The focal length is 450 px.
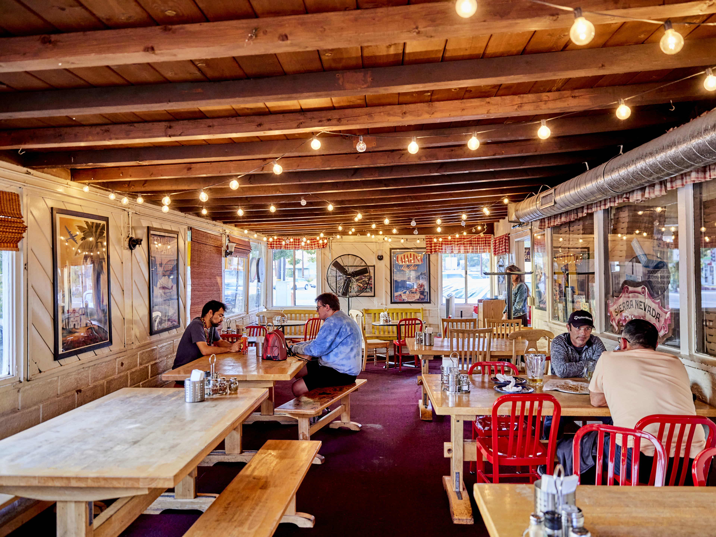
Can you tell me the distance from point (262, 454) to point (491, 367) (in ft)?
9.57

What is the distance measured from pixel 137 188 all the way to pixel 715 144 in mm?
5514

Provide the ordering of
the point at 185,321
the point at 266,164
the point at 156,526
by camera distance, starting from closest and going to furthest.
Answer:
the point at 156,526, the point at 266,164, the point at 185,321

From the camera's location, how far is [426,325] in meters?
10.9

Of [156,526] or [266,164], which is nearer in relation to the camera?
[156,526]

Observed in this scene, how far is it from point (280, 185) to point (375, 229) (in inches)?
195

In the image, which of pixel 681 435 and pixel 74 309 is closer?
pixel 681 435

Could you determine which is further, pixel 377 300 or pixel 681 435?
pixel 377 300

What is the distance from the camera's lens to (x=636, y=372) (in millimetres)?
2607

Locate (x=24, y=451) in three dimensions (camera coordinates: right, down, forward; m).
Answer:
(-1.62, 0.89, 2.19)

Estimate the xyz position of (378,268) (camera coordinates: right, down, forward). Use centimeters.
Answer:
(52, 1, 1151)

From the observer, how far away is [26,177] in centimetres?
412

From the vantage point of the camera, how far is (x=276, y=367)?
4387mm

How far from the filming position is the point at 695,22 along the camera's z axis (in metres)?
2.29

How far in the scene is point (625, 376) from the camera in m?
2.63

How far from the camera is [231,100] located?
2.85m

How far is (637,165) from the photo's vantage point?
11.5ft

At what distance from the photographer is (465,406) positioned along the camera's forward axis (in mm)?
3104

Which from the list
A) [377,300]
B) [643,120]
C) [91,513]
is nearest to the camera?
[91,513]

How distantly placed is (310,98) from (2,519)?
10.8 feet

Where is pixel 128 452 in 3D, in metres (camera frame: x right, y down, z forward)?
(-1.10, 0.88, 2.15)

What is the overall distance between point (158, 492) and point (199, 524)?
34.4 inches

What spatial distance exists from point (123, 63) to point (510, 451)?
3222 millimetres
